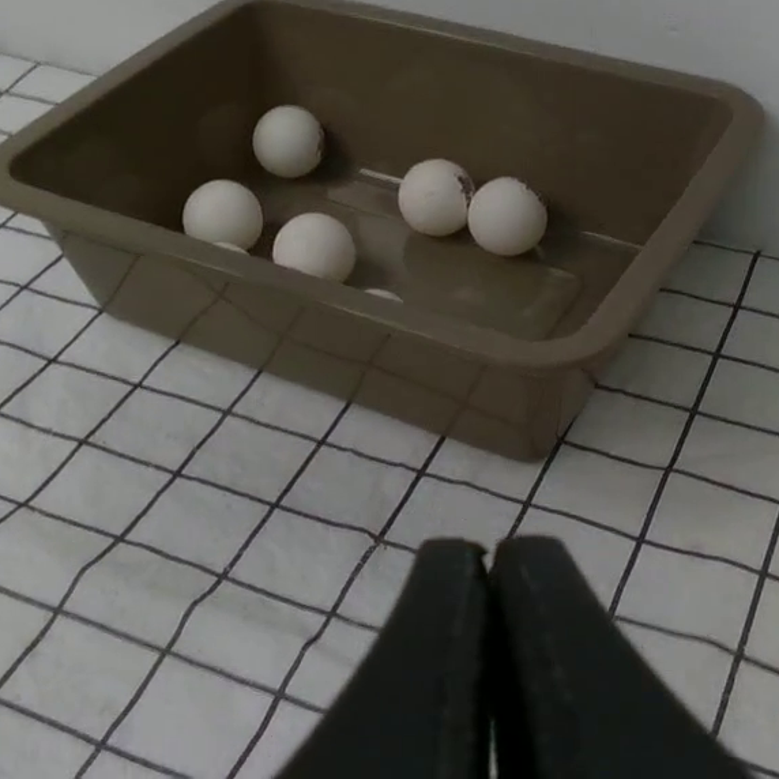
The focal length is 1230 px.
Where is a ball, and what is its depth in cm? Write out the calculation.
Pixel: (505, 215)
Edges: (471, 200), (542, 235)
Span in pixels = sqrt((542 - 471)^2 + (235 - 200)^2) = 79 px
Actual span ≈ 4.1 cm
Depth = focal length * actual span / span in pixels = 1230 * 4.1 / 79 = 63.8 cm
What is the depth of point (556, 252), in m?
0.648
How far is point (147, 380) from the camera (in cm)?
58.4
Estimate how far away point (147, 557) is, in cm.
50.0
